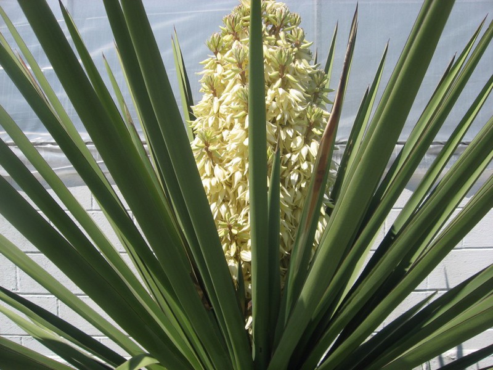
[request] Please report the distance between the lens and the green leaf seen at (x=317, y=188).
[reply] 135.5 cm
